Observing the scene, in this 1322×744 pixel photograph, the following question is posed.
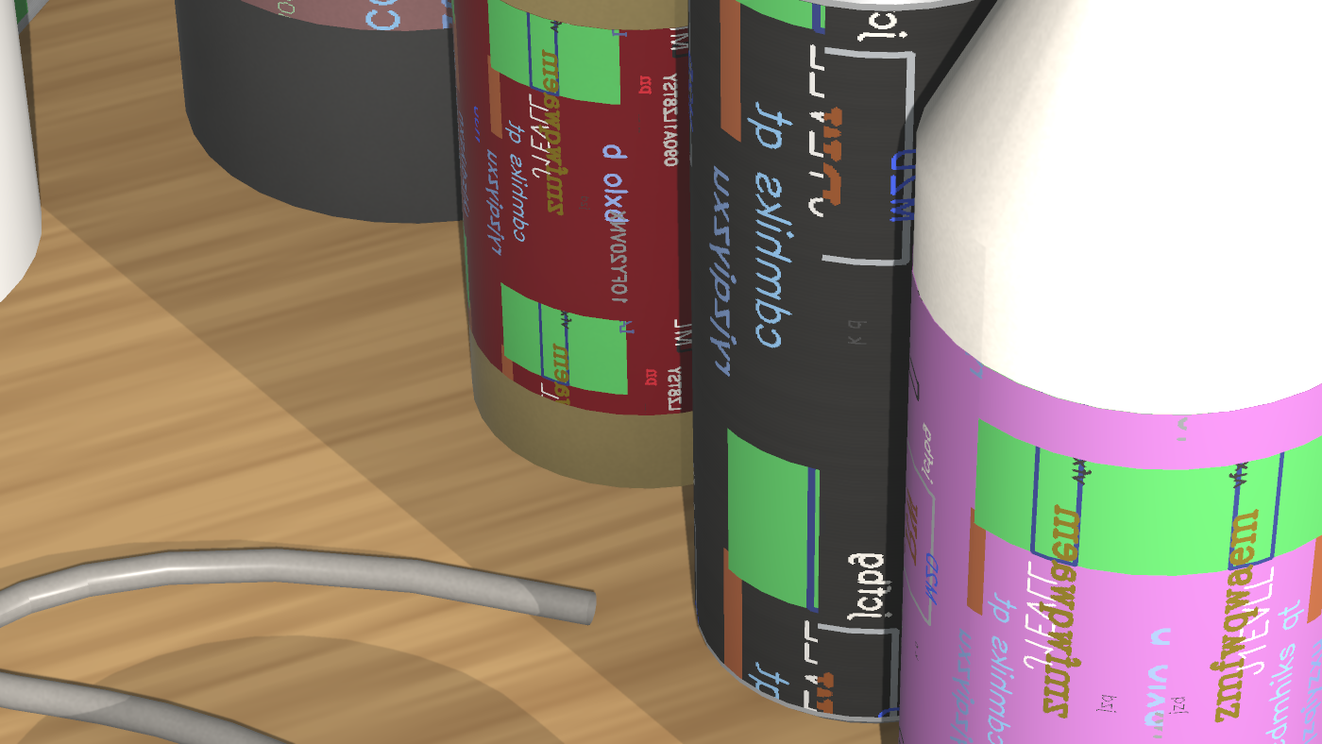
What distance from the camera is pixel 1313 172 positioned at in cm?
49.9

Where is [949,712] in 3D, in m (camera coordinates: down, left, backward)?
(0.045, -0.039, -0.557)

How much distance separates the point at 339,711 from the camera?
0.63 m

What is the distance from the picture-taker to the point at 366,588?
648mm

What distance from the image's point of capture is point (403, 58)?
2.316 feet

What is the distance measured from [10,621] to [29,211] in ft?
0.32

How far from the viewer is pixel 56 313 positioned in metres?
0.71

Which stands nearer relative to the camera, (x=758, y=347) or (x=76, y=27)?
(x=758, y=347)

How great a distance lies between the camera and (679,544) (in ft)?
2.16

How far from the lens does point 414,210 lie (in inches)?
28.55

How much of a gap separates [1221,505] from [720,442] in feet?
0.34

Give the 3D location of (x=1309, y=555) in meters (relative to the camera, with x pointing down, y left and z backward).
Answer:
(0.023, -0.083, -0.531)

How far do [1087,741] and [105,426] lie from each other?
206mm

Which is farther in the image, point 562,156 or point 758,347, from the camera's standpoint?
point 562,156

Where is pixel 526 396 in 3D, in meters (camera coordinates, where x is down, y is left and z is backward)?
(0.004, 0.021, -0.666)

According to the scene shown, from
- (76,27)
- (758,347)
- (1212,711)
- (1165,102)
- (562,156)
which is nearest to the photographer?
(1165,102)

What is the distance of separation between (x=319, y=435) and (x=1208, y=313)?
219 millimetres

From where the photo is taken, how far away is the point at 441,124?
2.345 feet

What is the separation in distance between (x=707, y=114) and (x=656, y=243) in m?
0.07

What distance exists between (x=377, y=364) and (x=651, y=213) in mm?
79

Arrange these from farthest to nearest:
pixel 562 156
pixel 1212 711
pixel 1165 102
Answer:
pixel 562 156 → pixel 1212 711 → pixel 1165 102

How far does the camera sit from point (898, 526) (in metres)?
0.59

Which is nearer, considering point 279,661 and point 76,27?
point 279,661
